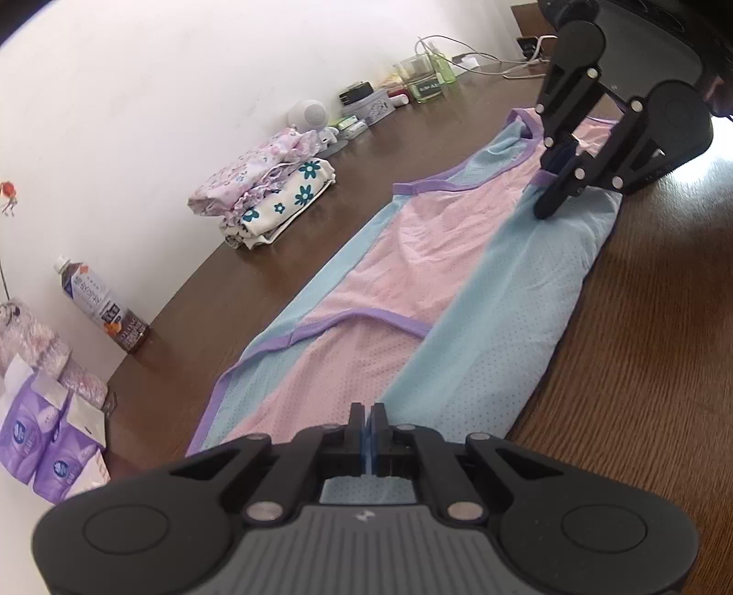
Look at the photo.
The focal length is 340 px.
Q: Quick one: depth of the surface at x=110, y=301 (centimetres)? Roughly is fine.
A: 43 centimetres
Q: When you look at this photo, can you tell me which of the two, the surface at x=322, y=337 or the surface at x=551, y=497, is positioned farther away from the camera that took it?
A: the surface at x=322, y=337
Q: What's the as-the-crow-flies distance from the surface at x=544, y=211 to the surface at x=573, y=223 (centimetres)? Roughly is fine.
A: 2 centimetres
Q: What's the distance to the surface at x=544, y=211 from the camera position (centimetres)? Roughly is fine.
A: 20 centimetres
